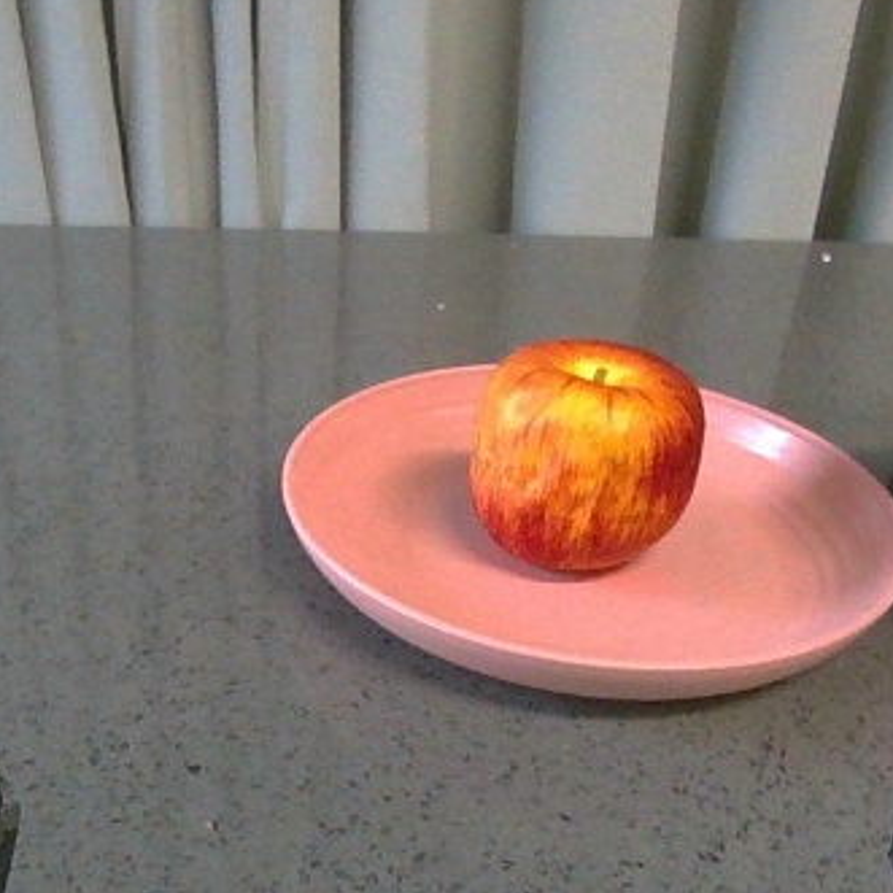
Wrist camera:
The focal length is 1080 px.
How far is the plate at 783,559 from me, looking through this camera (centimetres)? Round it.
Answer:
roughly 35 cm
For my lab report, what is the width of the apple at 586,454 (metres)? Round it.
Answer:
roughly 0.07 m
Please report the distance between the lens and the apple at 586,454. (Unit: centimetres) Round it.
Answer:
roughly 30 cm
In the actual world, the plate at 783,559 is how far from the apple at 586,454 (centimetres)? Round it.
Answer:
roughly 9 cm
